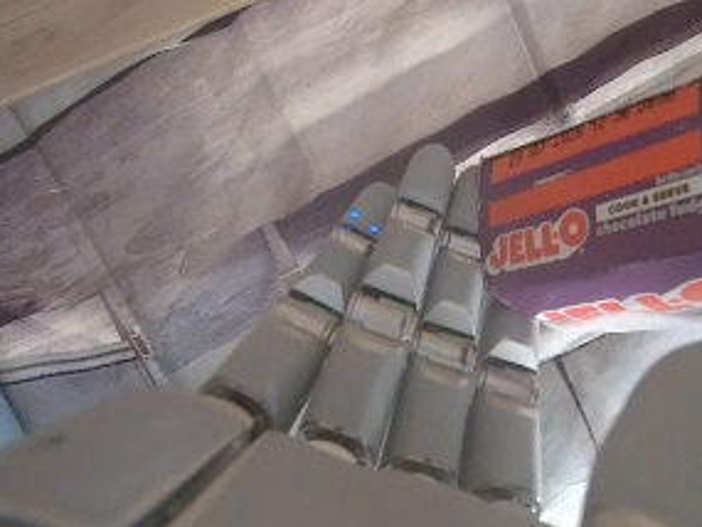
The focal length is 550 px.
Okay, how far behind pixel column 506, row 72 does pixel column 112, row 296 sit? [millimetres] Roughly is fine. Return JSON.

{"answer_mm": 87}

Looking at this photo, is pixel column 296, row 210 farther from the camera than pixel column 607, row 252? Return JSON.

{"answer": true}

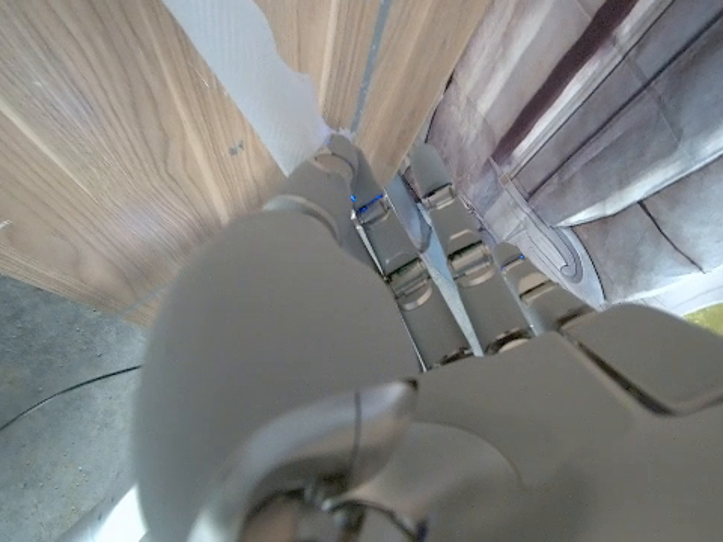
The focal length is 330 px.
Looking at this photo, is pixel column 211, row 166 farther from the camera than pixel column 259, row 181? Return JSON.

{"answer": false}

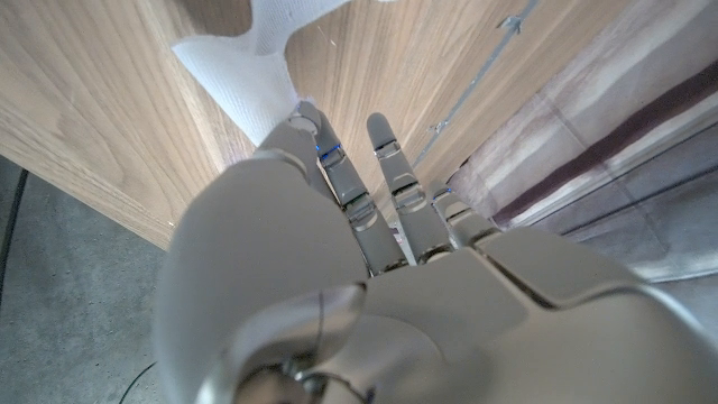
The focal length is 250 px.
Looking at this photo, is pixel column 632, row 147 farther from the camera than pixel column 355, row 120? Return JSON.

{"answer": true}

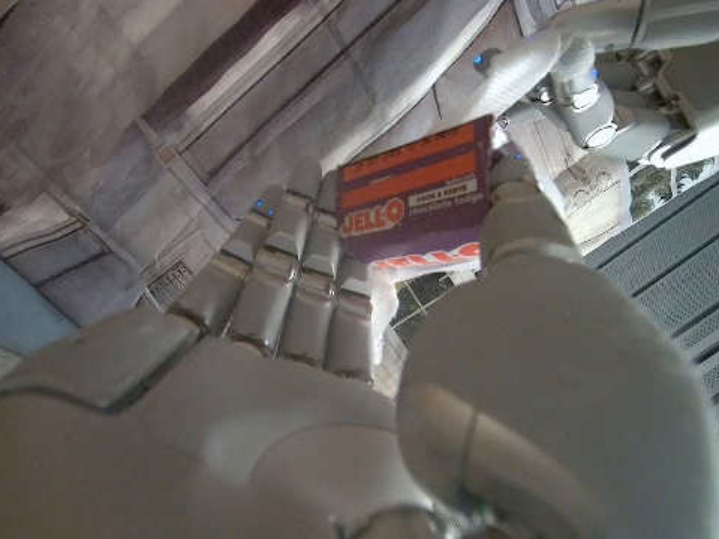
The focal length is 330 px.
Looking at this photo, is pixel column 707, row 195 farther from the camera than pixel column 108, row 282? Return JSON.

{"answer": true}

